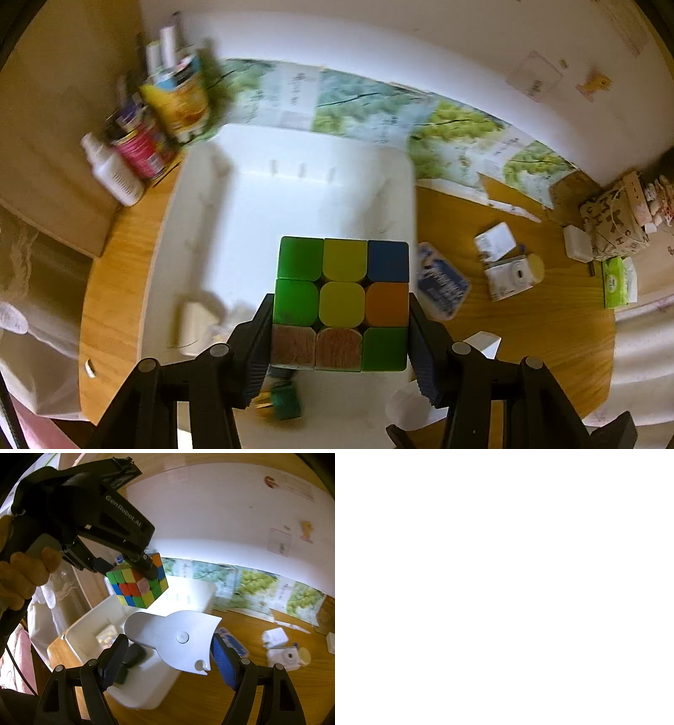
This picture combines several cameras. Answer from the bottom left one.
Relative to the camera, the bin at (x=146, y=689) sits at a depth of 19.7 cm.
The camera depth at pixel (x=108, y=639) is 27.5 cm.
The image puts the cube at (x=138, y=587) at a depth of 13.8 cm.
